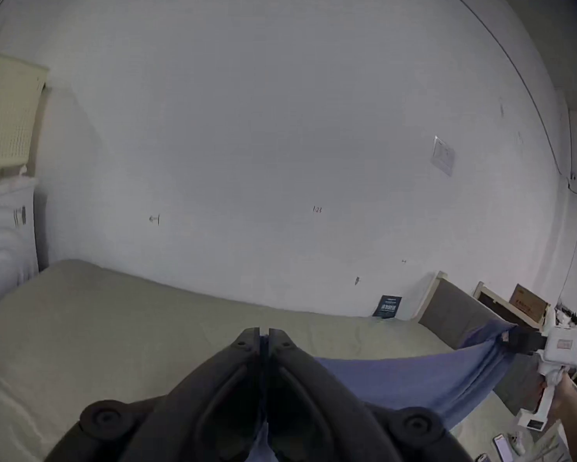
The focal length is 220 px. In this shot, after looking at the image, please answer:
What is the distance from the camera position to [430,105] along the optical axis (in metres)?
0.919

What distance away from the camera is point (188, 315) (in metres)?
0.690

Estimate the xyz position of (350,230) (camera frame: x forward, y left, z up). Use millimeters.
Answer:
(988, -282, 4)

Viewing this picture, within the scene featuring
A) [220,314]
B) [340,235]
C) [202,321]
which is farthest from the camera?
[340,235]

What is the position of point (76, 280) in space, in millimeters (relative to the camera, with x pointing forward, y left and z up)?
(555, 794, -184)

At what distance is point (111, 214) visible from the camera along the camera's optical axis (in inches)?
28.08

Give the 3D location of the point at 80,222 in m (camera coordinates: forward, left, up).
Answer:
(0.676, 0.910, 0.050)

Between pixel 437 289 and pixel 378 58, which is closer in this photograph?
pixel 378 58

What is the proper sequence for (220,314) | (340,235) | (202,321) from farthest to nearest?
(340,235) > (220,314) > (202,321)

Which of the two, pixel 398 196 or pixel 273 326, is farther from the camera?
pixel 398 196

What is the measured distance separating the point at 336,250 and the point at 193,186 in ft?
2.214

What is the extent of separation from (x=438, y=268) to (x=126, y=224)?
174.4 cm

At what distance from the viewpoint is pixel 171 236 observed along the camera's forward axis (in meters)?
0.803

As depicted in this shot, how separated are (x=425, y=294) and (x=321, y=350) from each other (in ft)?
2.993

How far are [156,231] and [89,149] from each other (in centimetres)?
47.7

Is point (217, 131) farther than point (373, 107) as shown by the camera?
No

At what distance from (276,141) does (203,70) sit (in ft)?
1.352

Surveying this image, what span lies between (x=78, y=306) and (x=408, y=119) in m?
1.572

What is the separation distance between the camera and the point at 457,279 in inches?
52.79

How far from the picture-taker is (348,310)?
1.116 m

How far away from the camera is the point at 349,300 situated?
1098mm

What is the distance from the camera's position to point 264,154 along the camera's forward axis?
0.811m

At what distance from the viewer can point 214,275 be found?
888mm
